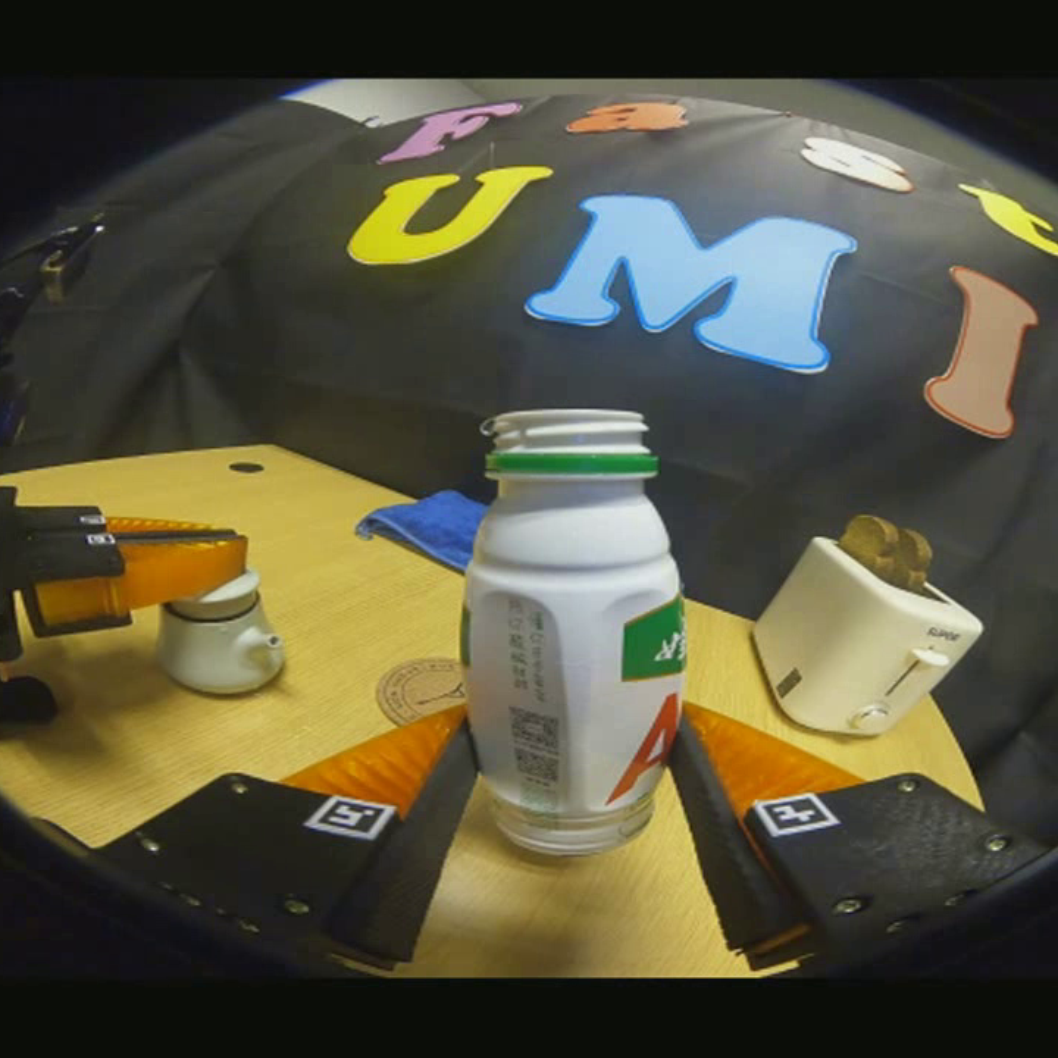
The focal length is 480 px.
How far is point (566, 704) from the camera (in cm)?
10.6
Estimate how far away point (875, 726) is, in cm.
31.4
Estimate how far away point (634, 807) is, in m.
0.125
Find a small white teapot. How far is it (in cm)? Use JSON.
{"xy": [219, 647], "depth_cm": 19.1}
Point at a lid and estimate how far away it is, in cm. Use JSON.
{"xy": [229, 588], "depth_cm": 19.1}
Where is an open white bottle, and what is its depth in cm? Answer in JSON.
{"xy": [572, 632], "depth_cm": 10.0}
